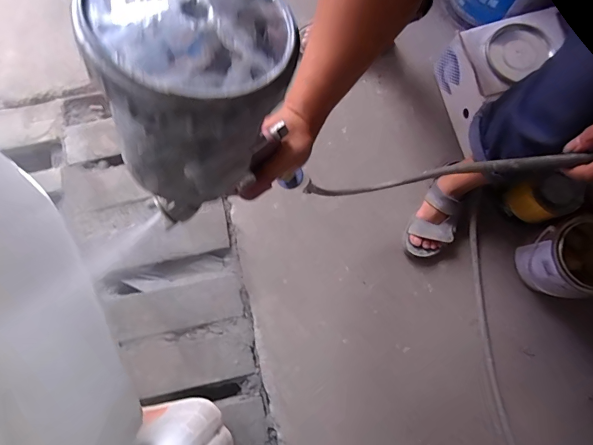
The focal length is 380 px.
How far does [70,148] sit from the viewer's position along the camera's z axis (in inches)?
36.91

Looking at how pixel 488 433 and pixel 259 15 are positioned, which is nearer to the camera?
pixel 259 15

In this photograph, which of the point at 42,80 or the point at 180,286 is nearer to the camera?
the point at 180,286

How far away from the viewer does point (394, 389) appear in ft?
2.776

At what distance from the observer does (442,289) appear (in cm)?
88.6

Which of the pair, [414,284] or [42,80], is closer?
[414,284]

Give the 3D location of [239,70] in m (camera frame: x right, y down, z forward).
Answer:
(-0.025, -0.066, 0.166)

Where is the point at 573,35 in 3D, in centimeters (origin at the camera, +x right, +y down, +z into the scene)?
(38.7, -26.2, 53.5)

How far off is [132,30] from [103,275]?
2.749 ft

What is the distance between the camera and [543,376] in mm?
854

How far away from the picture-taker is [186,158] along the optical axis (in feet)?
0.662

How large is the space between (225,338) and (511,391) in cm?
66.0

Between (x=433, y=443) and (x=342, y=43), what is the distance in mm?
836

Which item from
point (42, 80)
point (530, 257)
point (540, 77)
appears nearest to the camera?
point (540, 77)

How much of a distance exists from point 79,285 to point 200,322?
15.52 inches

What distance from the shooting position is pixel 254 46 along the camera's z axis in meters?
0.173

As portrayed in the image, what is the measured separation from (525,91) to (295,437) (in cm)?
80.0

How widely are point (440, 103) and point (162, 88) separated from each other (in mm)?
980

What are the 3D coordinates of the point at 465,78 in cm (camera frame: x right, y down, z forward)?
(38.0, -32.5, 86.0)

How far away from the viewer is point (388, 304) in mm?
882

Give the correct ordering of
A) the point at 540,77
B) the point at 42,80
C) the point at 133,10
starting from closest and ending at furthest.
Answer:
the point at 133,10
the point at 540,77
the point at 42,80

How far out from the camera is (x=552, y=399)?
33.14 inches

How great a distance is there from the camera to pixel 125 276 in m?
0.892
